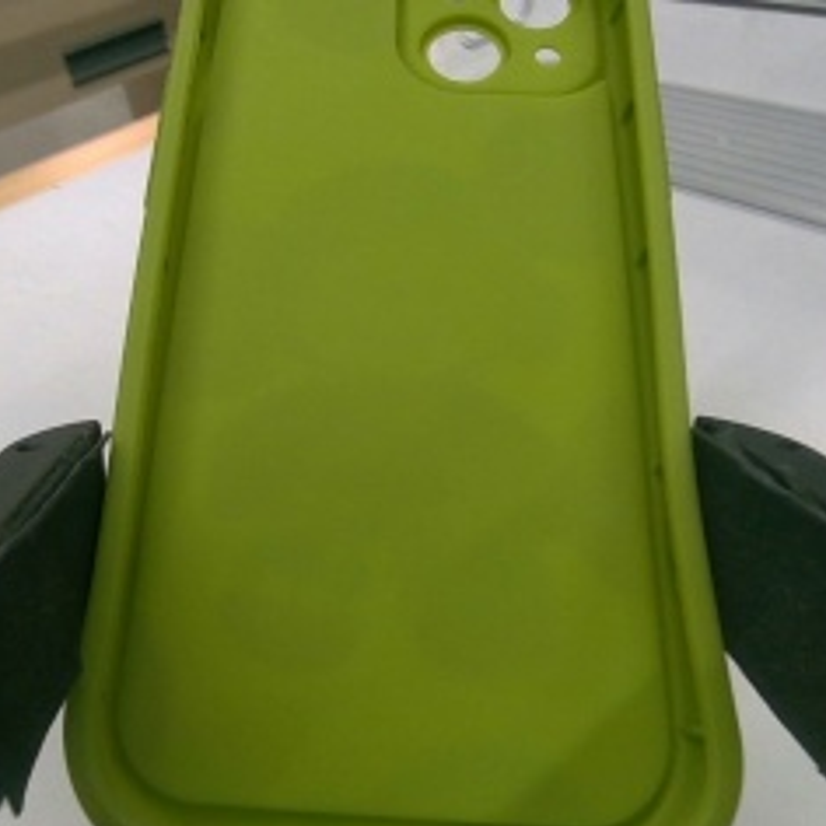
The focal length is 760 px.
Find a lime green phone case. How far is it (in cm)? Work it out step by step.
Location: (407, 656)
Opposite edges: (117, 420), (684, 420)
Size in pixels = 684 - 117 = 567 px
Real size ≈ 6.6 cm
Depth = focal length · real size / size in pixels = 760 · 6.6 / 567 = 8.8 cm
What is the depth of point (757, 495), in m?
0.074
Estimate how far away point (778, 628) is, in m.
0.074
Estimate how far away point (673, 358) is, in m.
0.090
